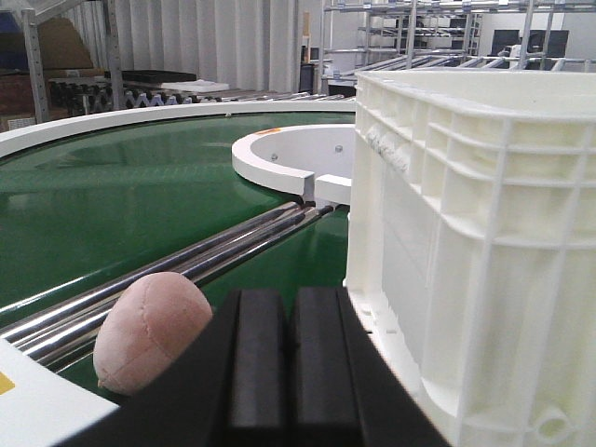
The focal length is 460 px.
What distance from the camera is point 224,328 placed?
95 mm

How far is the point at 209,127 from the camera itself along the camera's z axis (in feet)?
4.363

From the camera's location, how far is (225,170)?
909mm

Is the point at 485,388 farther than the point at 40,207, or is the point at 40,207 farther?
the point at 40,207

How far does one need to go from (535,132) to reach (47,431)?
286mm

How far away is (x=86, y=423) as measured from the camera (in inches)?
10.80

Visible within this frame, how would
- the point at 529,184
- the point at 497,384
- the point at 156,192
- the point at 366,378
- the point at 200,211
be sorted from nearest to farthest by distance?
the point at 366,378, the point at 529,184, the point at 497,384, the point at 200,211, the point at 156,192

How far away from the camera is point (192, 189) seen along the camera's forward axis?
795 mm

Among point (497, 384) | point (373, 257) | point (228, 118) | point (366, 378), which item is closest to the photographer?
point (366, 378)

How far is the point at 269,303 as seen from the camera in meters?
0.104

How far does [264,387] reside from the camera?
3.17 inches

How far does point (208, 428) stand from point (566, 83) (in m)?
0.440

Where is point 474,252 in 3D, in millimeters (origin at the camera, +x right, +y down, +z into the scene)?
(78, 20, 191)

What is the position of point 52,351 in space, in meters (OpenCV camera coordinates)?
(-0.205, 0.130, 0.407)

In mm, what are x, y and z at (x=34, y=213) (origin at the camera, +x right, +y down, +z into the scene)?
(-378, 15, 697)

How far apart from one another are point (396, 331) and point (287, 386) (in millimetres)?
334

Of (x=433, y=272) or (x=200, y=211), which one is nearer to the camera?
(x=433, y=272)

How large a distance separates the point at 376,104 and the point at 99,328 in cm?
32.7

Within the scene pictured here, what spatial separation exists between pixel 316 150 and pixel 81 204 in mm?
650

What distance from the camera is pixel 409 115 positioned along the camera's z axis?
27.2 cm

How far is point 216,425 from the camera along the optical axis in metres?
0.069

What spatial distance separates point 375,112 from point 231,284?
266 millimetres

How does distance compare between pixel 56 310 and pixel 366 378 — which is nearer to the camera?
pixel 366 378
